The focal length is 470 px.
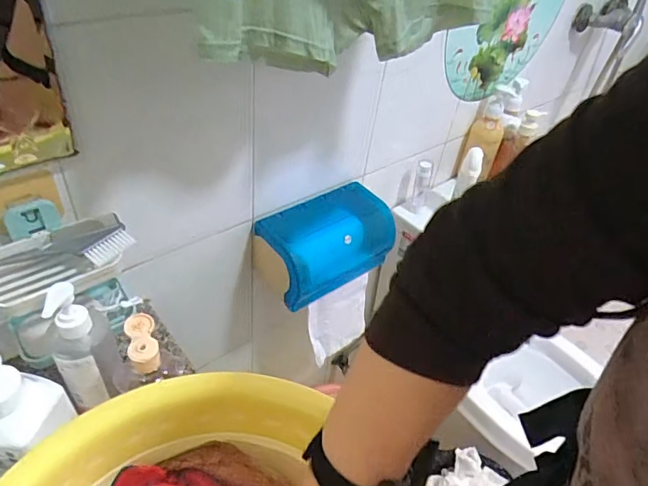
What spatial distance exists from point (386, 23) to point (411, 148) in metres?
0.631

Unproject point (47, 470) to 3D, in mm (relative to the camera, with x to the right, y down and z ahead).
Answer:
(-225, 185, 383)

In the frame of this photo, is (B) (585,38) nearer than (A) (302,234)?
No

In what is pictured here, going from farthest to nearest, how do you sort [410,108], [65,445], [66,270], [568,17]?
[568,17] > [410,108] > [66,270] > [65,445]

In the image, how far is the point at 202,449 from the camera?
469mm

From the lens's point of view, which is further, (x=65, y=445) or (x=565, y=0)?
(x=565, y=0)

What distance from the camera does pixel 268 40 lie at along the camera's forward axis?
431mm

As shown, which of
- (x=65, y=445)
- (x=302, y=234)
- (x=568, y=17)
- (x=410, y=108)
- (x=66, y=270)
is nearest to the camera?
(x=65, y=445)

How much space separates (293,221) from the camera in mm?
782

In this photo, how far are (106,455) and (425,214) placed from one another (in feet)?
2.606

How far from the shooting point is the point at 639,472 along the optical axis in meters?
0.181

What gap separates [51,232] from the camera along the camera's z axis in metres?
0.534

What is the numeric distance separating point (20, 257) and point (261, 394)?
0.296 meters

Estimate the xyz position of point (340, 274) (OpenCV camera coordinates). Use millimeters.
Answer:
(29, 55, 821)

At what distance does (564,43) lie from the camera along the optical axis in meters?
1.119

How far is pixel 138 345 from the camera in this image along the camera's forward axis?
0.466 metres

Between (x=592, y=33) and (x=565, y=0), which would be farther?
(x=592, y=33)

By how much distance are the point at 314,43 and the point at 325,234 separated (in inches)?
15.32

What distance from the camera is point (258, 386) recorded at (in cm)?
46.0

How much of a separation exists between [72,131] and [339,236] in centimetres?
44.2

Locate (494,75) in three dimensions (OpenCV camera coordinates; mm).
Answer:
(367, -361, 1016)

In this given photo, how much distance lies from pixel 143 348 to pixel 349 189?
0.498 m

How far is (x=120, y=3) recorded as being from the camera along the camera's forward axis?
45.5 cm
